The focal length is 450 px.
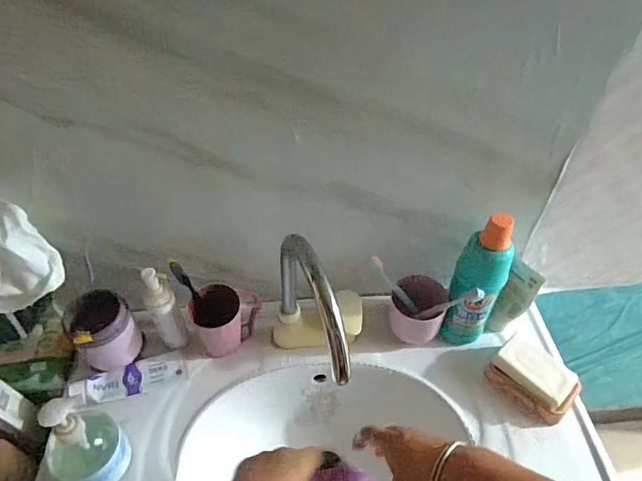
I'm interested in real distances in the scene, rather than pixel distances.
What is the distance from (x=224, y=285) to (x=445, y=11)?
457mm

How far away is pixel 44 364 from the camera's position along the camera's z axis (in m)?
0.69

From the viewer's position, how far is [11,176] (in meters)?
0.56

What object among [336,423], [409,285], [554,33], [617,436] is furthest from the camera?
[617,436]

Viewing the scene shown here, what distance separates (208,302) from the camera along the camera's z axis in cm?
67.0

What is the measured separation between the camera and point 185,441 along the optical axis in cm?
64.4

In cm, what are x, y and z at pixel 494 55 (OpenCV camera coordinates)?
(19.2, -20.5, 49.9)

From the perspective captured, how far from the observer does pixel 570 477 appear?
23.71 inches

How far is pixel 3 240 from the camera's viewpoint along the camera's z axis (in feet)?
1.50

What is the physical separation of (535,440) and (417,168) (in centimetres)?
41.7

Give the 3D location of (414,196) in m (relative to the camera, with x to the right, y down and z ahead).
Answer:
(0.129, -0.061, 0.622)

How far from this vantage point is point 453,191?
0.62 m

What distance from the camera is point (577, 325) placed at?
2.956 ft

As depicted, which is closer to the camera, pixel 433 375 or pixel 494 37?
pixel 494 37

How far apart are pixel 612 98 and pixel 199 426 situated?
695 mm

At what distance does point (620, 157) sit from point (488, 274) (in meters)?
0.23

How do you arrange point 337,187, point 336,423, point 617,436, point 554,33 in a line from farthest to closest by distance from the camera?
point 617,436 → point 336,423 → point 337,187 → point 554,33

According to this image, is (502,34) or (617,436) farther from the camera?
(617,436)

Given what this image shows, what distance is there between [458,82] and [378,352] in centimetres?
43.0

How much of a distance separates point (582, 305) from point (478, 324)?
316mm

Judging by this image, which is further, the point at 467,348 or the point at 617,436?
the point at 617,436

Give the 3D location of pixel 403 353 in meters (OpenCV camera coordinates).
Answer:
(0.135, 0.184, 0.733)

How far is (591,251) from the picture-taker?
0.75 metres
